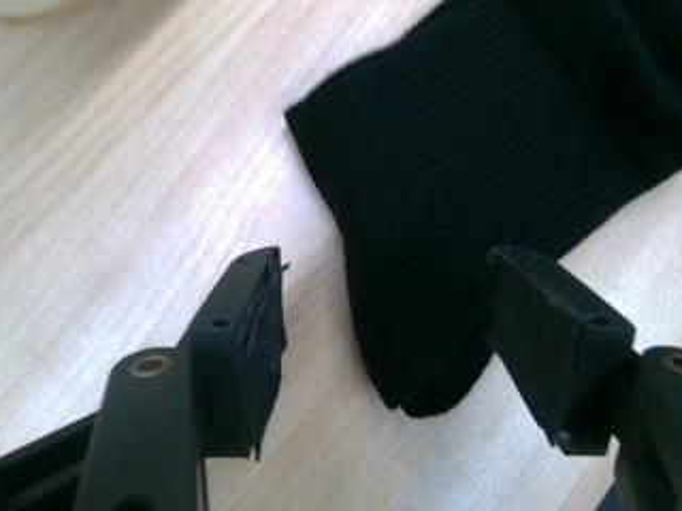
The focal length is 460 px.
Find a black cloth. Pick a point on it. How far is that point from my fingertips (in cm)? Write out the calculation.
Where the fingertips would meet: at (380, 286), depth ≈ 11.4 cm
Black cloth: at (482, 137), depth ≈ 14.5 cm
Forward = object depth - fingertip depth = 14.5 - 11.4 = 3.1 cm
Right of the fingertips ≈ 3.5 cm
Down from the fingertips ≈ -4.5 cm
Distance = √(forward² + right² + down²) = √(3.1² + 3.5² + (-4.5)²) = 6.5 cm
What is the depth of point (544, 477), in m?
0.142
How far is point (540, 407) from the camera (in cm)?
8.1
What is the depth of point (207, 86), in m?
0.143
